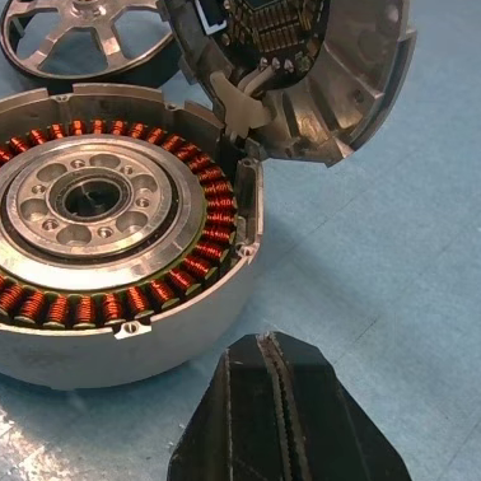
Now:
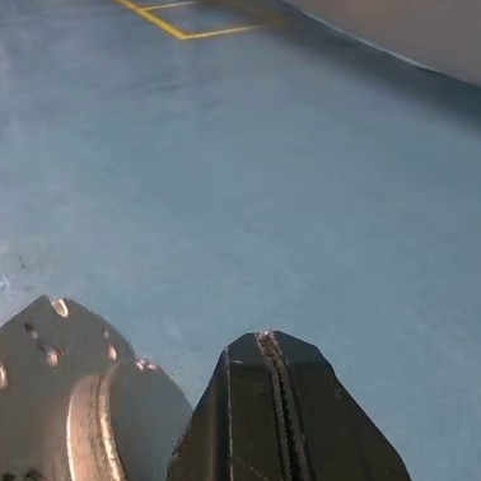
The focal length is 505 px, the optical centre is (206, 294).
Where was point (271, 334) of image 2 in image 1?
on the gripper
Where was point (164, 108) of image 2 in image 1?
out of view
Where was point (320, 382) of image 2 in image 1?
on the gripper
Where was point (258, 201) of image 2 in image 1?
out of view
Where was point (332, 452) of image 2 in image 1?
on the gripper
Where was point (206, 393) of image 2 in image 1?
on the gripper
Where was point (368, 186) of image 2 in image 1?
out of view
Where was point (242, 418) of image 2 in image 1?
on the gripper
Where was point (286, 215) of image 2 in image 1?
out of view
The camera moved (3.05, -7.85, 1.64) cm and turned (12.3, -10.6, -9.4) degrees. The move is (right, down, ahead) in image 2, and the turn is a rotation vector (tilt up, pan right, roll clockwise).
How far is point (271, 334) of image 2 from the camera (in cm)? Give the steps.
Match in image 1: it moves with the camera, so can't triangulate
Estimated depth ~ 9.5 cm
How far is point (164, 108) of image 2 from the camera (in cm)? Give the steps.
Match in image 1: out of view, so can't triangulate
Estimated depth ~ 47.8 cm
